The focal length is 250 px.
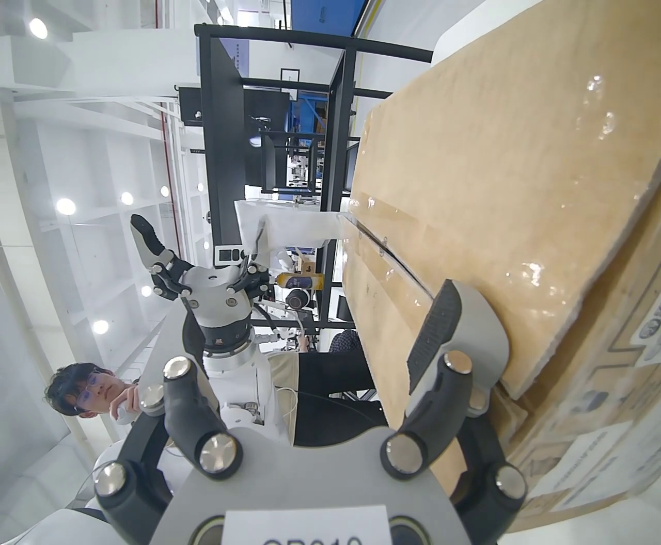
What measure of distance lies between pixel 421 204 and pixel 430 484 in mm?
134

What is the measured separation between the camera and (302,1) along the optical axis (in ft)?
8.293

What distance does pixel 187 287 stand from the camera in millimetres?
249

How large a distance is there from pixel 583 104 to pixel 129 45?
197.15 inches

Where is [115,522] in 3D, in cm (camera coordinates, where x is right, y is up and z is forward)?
(-5.1, -6.0, 5.4)

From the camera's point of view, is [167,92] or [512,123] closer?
[512,123]

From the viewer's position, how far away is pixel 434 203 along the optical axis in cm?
13.7

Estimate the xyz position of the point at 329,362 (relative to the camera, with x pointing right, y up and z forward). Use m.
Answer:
(0.009, -0.310, 0.866)

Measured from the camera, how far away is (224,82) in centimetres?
66.7

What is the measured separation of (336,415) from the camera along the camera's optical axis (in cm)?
77.0

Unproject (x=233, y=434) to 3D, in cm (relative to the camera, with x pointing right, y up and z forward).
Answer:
(-2.4, -4.1, 6.4)

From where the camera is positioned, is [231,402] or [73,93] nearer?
[231,402]

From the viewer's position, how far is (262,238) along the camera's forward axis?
25.0 centimetres

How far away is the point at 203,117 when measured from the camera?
0.604 metres

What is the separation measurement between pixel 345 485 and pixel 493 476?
0.042 m

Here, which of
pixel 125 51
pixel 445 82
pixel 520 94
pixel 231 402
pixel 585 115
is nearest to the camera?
pixel 585 115

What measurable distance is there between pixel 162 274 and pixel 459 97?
273 mm

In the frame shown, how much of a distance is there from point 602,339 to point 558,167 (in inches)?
1.98

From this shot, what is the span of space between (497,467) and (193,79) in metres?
4.709

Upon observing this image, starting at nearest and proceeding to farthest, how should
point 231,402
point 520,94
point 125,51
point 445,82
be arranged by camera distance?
point 520,94 → point 445,82 → point 231,402 → point 125,51

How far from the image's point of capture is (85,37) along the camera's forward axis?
284.6 centimetres

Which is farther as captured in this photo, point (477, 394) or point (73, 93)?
point (73, 93)

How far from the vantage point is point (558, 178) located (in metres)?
0.071
